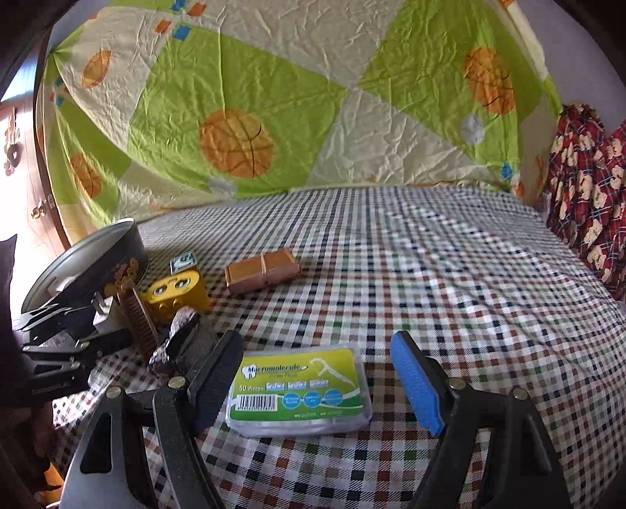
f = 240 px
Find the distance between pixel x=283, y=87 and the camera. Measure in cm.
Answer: Approx. 34.8 centimeters.
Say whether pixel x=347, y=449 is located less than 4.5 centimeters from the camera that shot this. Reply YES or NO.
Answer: NO.
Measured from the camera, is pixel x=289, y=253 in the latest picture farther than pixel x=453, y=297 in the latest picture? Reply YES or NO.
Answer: YES.
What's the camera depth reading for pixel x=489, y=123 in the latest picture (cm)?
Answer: Approx. 33.1 centimeters.
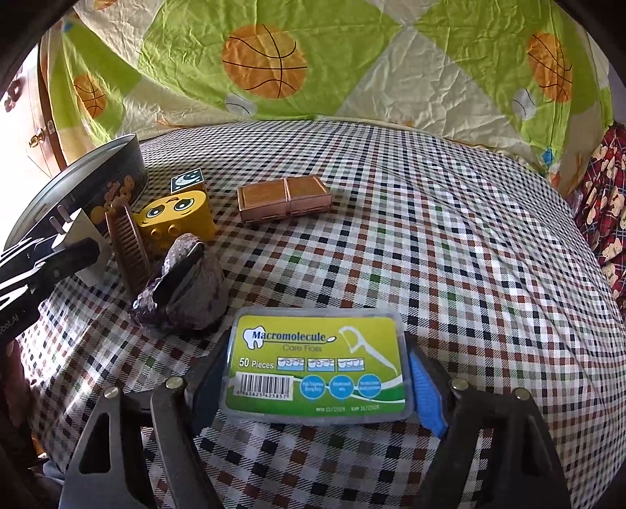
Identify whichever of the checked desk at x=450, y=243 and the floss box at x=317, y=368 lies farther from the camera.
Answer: The checked desk.
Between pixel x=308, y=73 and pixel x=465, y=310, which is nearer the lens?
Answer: Pixel x=465, y=310.
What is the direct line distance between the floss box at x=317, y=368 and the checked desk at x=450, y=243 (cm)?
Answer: Approx. 15.3 centimeters.
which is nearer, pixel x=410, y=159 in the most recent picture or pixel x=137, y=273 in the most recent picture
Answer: Pixel x=137, y=273 in the most recent picture.
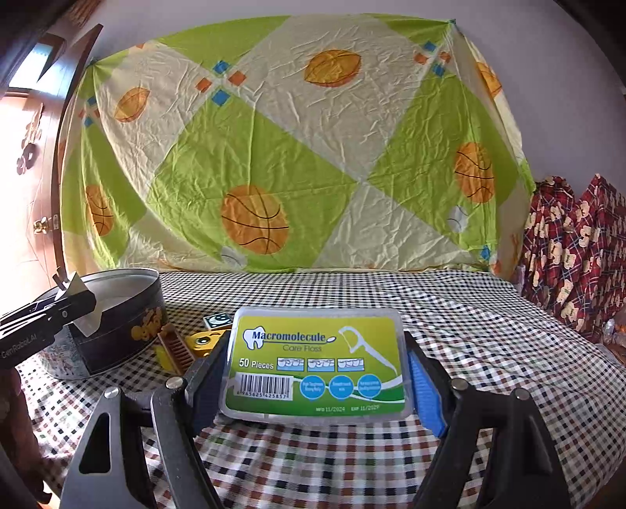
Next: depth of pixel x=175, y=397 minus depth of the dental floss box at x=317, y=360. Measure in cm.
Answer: Approx. -3.0 centimeters.
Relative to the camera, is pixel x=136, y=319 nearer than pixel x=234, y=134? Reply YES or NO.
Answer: YES.
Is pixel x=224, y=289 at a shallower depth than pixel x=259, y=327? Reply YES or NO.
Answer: NO.
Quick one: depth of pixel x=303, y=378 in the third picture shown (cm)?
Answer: Approx. 8.6 centimeters.
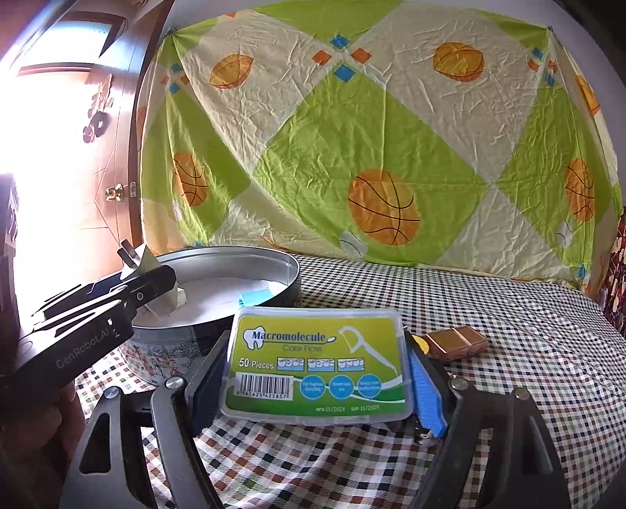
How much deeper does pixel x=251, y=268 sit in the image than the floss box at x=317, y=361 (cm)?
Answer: Approx. 31.3 centimeters.
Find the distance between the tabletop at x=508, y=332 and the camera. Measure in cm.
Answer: Approx. 25.1 centimeters.
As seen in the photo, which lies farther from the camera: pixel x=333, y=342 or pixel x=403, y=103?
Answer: Pixel x=403, y=103.
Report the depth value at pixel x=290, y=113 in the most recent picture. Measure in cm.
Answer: Approx. 45.4 centimeters.
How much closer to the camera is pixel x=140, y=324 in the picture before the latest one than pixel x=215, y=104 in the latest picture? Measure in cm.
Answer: 25.2 centimeters.
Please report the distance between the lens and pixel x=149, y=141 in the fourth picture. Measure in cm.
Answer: Approx. 55.0 centimeters.
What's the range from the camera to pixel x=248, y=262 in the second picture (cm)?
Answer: Approx. 16.0 centimeters.
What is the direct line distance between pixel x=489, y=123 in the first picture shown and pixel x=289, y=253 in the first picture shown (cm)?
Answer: Approx. 48.8 centimeters.
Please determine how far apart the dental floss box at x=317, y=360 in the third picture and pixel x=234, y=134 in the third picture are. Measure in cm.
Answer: Approx. 53.4 centimeters.
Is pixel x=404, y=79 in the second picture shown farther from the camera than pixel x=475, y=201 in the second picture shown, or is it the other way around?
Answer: Pixel x=404, y=79 in the second picture shown.
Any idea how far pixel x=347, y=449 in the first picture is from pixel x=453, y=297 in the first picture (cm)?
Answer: Approx. 15.7 centimeters.
